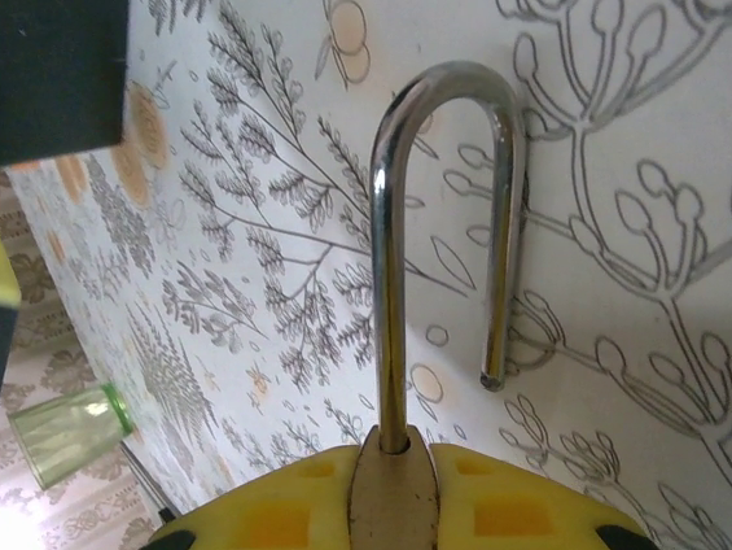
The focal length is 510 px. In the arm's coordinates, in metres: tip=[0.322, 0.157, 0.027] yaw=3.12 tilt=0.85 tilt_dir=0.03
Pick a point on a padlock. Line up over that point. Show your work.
Padlock: pixel (391, 511)
Going straight down, the gripper lands at: (457, 425)
Offset right in the picture ~ 0.015 m, ignoring height (the point only appears left of the landing spot because of the viewpoint)
Offset up in the picture ~ 0.014 m, ignoring height (the point only appears below the landing spot because of the viewpoint)
Picture right, in the arm's axes = (cos(yaw), sin(yaw)) = (cos(3.12), sin(3.12)) = (-1.000, 0.022)
Picture up, in the arm's axes = (-sin(yaw), cos(yaw)) = (-0.022, -1.000)
Move = offset right * picture right + offset up * picture up = 0.015 * (-1.000, 0.022) + 0.014 * (-0.022, -1.000) = (-0.015, -0.014) m
Goal = tip + move = (0.322, 0.157) + (-0.015, -0.014) = (0.307, 0.143) m
Distance to move = sqrt((-0.015)**2 + (-0.014)**2) = 0.021 m
Lined up to begin with (within 0.02 m)? 0.021 >= 0.02, so no
